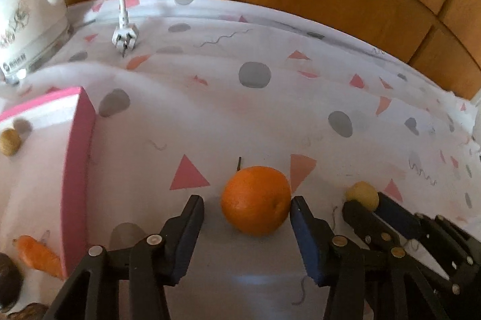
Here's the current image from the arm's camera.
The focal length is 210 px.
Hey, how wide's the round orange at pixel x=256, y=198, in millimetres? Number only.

38

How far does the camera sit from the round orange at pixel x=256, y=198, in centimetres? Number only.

10.2

